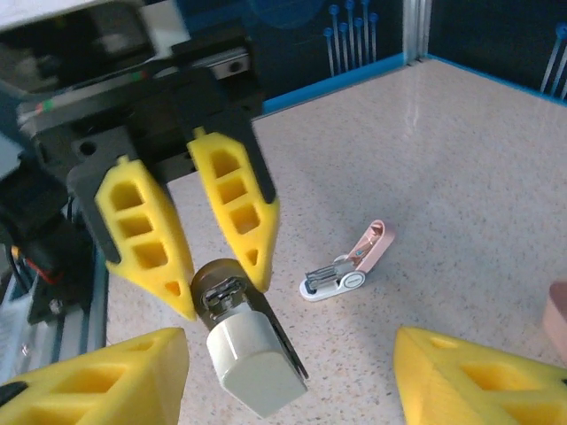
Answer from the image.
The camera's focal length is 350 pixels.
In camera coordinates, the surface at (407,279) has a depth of 35.3 cm.
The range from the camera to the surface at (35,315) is 39.8 cm.
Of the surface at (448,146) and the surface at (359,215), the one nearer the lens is the surface at (359,215).
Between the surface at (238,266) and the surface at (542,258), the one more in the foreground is the surface at (238,266).
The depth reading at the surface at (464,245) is 37.0 cm.
